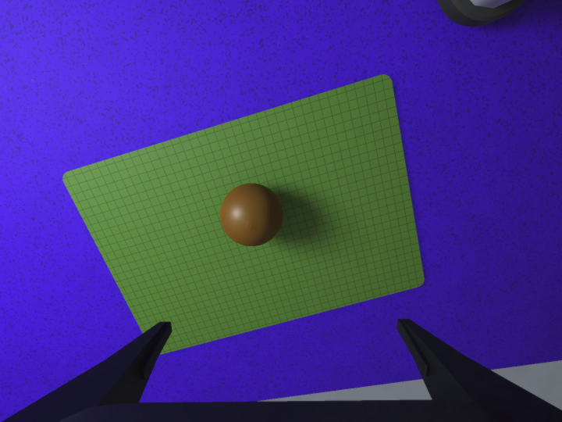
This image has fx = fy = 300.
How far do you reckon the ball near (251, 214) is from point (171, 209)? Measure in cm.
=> ~11.9 cm.
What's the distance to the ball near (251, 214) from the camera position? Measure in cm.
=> ~28.5 cm.
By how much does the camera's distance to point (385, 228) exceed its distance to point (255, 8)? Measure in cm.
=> ~7.1 cm.
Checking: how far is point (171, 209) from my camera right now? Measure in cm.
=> ~34.9 cm.
